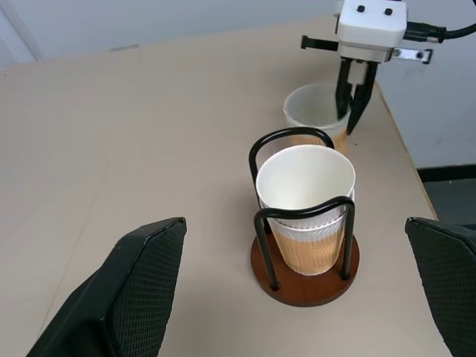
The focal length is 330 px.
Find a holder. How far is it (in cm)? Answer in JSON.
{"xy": [296, 290], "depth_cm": 29.3}
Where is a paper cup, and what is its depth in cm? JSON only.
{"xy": [303, 176], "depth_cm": 28.0}
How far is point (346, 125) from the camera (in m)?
0.342
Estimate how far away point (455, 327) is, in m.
0.077
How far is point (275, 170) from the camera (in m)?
0.267
